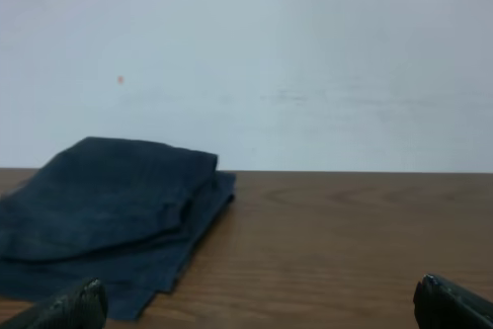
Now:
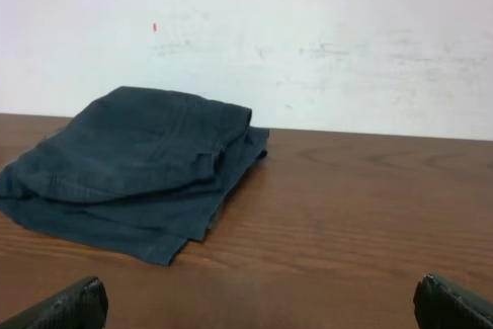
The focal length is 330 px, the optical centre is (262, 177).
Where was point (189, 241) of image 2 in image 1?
[157, 293]
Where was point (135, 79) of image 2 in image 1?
[100, 129]
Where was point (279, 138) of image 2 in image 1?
[246, 180]
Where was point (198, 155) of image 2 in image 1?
[165, 205]
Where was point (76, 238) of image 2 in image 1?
[37, 298]
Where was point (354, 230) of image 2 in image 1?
[321, 270]
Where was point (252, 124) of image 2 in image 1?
[219, 168]
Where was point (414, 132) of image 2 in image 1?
[374, 168]
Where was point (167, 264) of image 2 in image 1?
[134, 319]
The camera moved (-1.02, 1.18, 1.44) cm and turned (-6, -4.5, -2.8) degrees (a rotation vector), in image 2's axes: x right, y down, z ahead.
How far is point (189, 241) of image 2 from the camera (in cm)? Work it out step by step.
Same point in image 1: (157, 293)
Lens distortion: small
Corrected for the turn = (157, 293) rotated by (6, 4.5, 2.8) degrees = (183, 249)
Parallax in y = 249 - 241 = 8 px, too small to triangulate
Depth ≈ 34.9 cm
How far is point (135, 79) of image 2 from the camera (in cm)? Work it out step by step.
Same point in image 1: (100, 129)
Lens distortion: small
Corrected for the turn = (100, 129) rotated by (6, 4.5, 2.8) degrees = (131, 88)
Parallax in y = 88 - 79 = 9 px, too small to triangulate
Depth ≈ 57.6 cm
